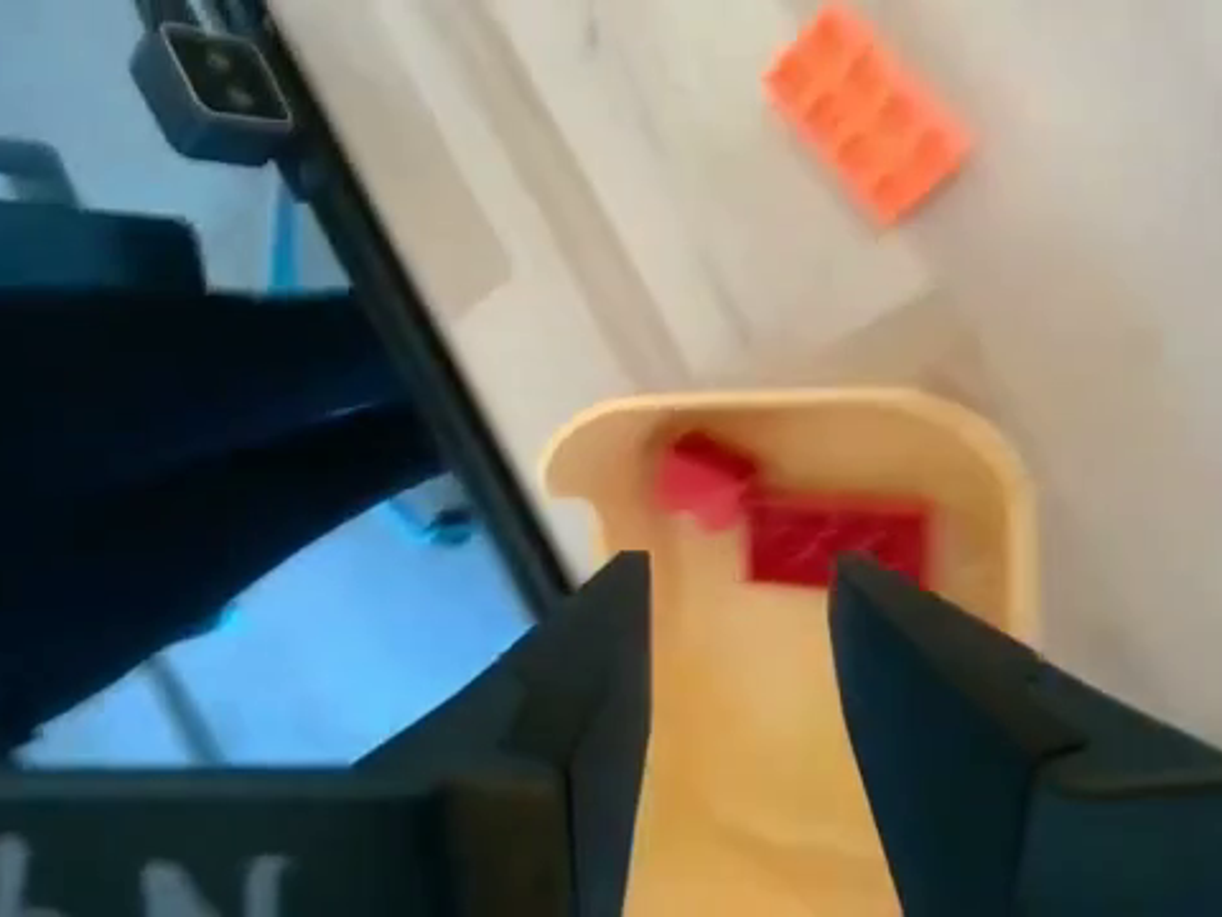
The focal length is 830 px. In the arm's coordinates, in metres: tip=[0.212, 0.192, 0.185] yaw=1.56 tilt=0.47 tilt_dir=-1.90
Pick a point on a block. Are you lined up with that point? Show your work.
Block: at (859, 105)
Going straight down, the gripper lands at: (940, 411)
Offset right in the image: about -0.031 m
Offset up in the image: about 0.095 m
Image right, in the arm's axes = (cos(yaw), sin(yaw)) = (cos(1.56), sin(1.56)) = (0.011, 1.000)
Image up, in the arm's axes = (-sin(yaw), cos(yaw)) = (-1.000, 0.011)
Move = offset right * image right + offset up * image up = -0.031 * (0.011, 1.000) + 0.095 * (-1.000, 0.011) = (-0.095, -0.030) m
Target = tip + move = (0.212, 0.192) + (-0.095, -0.030) = (0.117, 0.162) m
Length of the move = sqrt((-0.095)^2 + (-0.030)^2) = 0.100 m
Lined up (within 0.02 m)? 0.100 >= 0.02, so no
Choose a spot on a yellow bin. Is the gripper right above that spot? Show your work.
Yellow bin: at (757, 841)
Going straight down, the gripper lands at: (940, 411)
Offset right in the image: about -0.056 m
Offset up in the image: about -0.178 m
Image right, in the arm's axes = (cos(yaw), sin(yaw)) = (cos(1.56), sin(1.56)) = (0.011, 1.000)
Image up, in the arm's axes = (-sin(yaw), cos(yaw)) = (-1.000, 0.011)
Move = offset right * image right + offset up * image up = -0.056 * (0.011, 1.000) + (-0.178) * (-1.000, 0.011) = (0.177, -0.058) m
Target = tip + move = (0.212, 0.192) + (0.177, -0.058) = (0.389, 0.134) m
Length of the move = sqrt(0.177^2 + (-0.058)^2) = 0.186 m
Lined up (within 0.02 m)? 0.186 >= 0.02, so no
